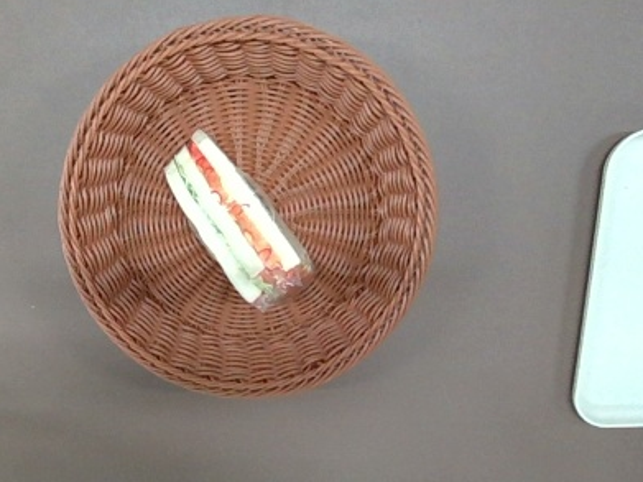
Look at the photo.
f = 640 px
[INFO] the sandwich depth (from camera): 45.2 cm.
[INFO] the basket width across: 29.2 cm.
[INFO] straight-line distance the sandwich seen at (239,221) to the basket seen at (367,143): 13.9 cm.
